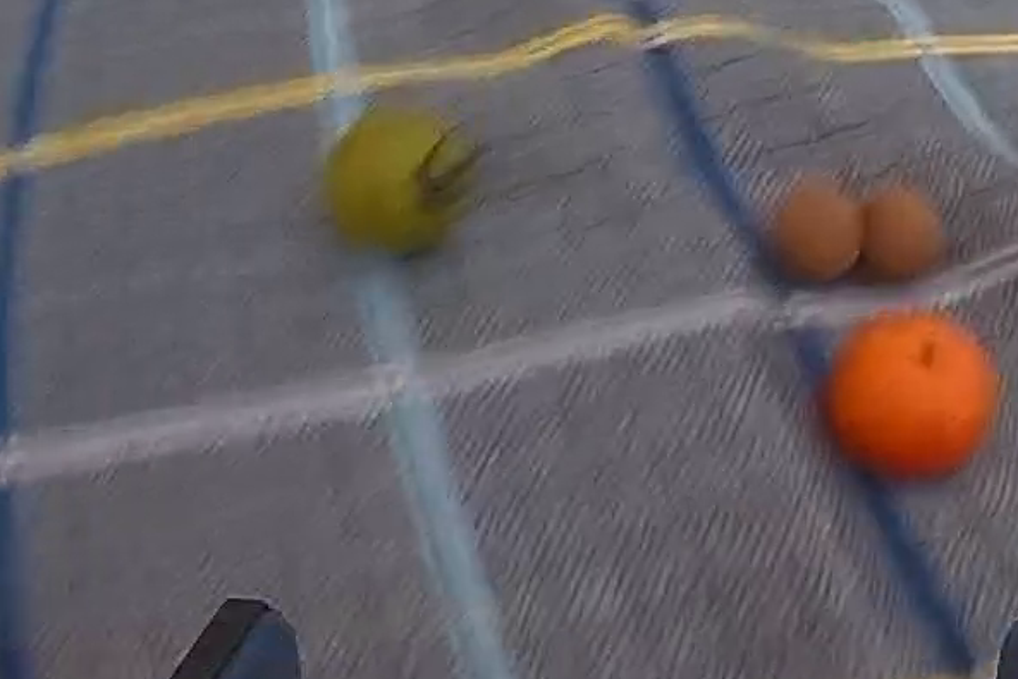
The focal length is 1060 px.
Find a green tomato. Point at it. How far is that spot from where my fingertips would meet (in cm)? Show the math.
Where the fingertips would meet: pixel (641, 605), depth ≈ 13.1 cm
Green tomato: pixel (396, 169), depth ≈ 25.3 cm
Forward = object depth - fingertip depth = 25.3 - 13.1 = 12.2 cm
Right of the fingertips ≈ -6.0 cm
Down from the fingertips ≈ -7.4 cm
Straight-line distance = √(forward² + right² + down²) = √(12.2² + (-6.0)² + (-7.4)²) = 15.5 cm
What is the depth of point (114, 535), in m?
0.217
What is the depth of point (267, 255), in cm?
27.0
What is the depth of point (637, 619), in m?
0.221
